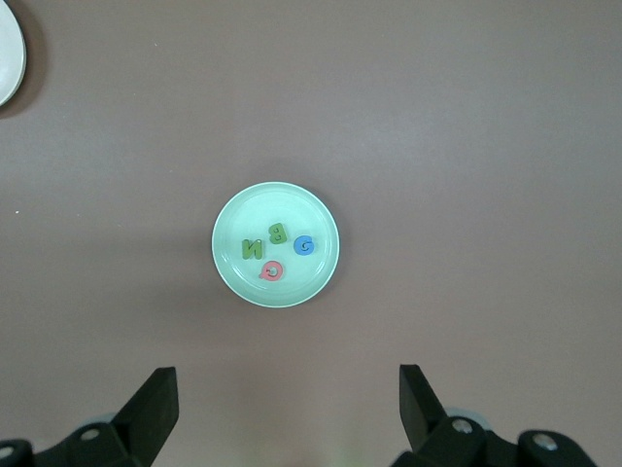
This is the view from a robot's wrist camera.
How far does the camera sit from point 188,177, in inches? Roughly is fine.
~24 inches
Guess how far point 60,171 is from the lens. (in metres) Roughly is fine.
~0.60 metres
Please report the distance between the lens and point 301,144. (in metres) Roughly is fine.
~0.59 metres
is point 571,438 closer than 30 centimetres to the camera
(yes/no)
no
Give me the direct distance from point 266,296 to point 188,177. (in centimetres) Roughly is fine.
~23 centimetres
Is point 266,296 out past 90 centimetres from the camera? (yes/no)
no
